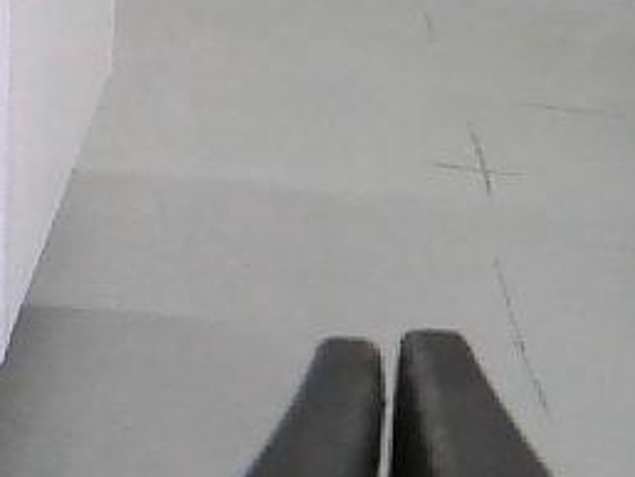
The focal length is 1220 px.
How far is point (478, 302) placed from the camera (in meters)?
2.079

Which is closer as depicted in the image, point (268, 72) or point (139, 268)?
point (139, 268)

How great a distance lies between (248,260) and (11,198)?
989 millimetres

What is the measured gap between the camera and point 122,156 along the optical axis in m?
2.410

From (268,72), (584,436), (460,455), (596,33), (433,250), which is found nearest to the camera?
(460,455)

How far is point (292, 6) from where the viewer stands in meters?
3.393

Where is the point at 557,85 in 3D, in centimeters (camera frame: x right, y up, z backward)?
(61.6, 39.2, -308.8)

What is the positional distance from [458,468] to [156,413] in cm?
166.2

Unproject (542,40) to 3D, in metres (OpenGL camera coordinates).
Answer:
(0.636, 0.558, -3.391)

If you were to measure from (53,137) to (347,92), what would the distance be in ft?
5.141

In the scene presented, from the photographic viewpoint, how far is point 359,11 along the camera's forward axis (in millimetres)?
3420

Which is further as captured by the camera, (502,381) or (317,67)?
(317,67)

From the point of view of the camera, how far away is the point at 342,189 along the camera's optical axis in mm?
2400

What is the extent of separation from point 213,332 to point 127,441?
0.953ft

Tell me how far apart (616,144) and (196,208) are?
3.467ft

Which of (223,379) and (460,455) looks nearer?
(460,455)

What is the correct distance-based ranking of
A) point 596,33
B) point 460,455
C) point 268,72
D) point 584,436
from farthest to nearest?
point 596,33 > point 268,72 > point 584,436 > point 460,455

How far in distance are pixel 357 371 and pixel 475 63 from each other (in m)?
3.103

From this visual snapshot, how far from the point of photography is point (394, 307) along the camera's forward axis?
203.1 cm

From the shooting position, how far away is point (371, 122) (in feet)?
8.914

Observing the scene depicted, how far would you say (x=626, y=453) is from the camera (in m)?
1.754

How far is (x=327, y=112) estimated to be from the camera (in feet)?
8.962

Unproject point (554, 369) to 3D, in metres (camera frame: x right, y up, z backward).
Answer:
(0.372, -0.205, -1.925)
